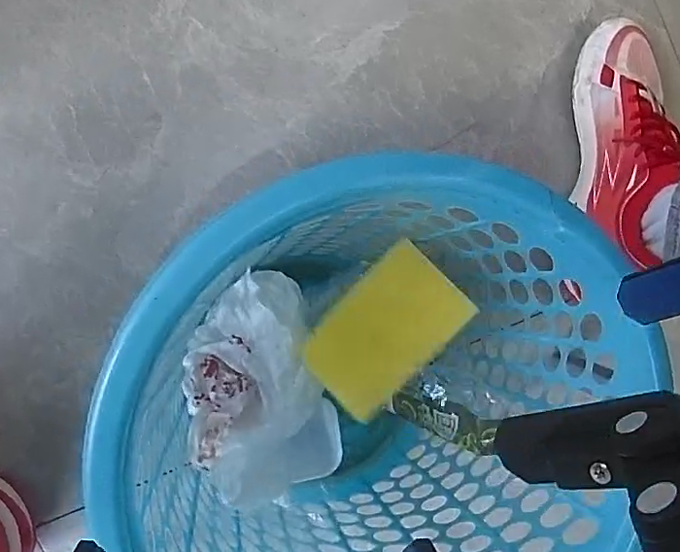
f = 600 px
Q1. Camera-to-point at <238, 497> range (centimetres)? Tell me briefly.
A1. About 31.9 cm.

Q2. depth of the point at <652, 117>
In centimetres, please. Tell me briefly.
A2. The depth is 44.2 cm.

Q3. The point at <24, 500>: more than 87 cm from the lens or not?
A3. nope

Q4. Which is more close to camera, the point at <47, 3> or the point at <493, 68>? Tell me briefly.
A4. The point at <47, 3> is nearer the lens.

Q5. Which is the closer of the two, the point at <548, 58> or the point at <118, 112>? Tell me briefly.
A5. It looks like the point at <118, 112> is nearer.

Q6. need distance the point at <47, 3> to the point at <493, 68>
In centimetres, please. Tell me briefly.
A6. Approximately 37.4 cm.

